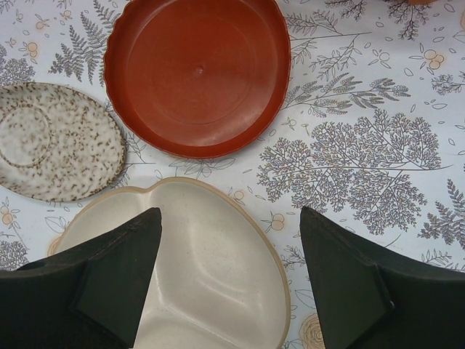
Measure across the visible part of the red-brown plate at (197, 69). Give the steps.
Real size ~ 16.9 cm
Opposite edges: (104, 79), (288, 79)
Apparent size = 288 - 104 = 184 px
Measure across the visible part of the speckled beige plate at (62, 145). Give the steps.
Real size ~ 11.3 cm
Opposite edges: (62, 86), (62, 201)
Apparent size = 201 - 86 = 115 px
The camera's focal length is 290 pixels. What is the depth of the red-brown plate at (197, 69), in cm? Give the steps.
Distance = focal length * real size / apparent size = 290 * 16.9 / 184 = 26.6 cm
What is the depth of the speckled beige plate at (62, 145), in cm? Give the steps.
Distance = focal length * real size / apparent size = 290 * 11.3 / 115 = 28.5 cm
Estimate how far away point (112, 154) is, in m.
0.277
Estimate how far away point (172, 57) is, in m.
0.275
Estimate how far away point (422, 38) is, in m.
0.243
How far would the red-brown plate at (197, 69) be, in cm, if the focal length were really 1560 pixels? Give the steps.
Distance = focal length * real size / apparent size = 1560 * 16.9 / 184 = 143.3 cm
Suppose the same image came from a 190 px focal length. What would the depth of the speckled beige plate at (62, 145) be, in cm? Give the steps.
Distance = focal length * real size / apparent size = 190 * 11.3 / 115 = 18.7 cm
